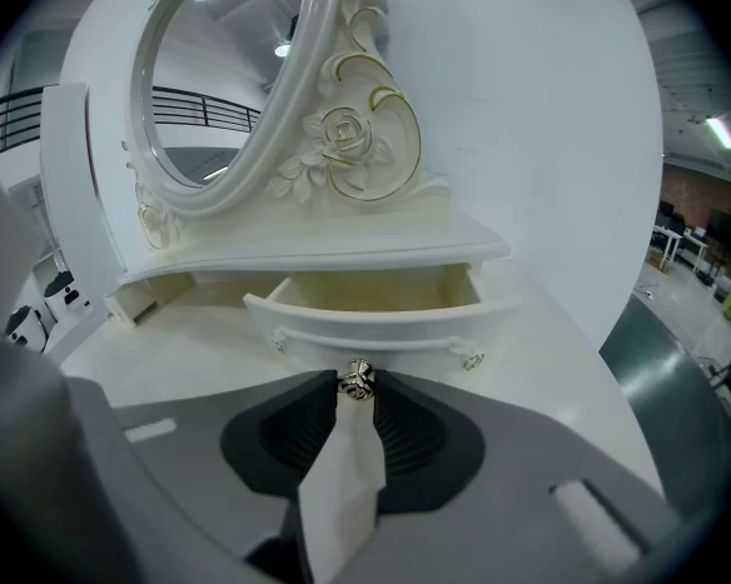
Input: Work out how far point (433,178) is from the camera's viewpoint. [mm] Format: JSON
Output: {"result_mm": 197}
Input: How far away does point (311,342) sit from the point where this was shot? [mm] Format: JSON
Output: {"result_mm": 116}
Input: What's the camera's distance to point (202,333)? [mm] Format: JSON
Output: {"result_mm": 214}
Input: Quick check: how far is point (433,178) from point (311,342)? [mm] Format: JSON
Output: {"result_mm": 219}
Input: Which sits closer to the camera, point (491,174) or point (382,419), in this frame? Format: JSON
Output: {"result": "point (382,419)"}
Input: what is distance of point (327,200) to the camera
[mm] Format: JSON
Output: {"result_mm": 230}
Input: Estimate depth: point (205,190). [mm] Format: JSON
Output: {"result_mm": 233}
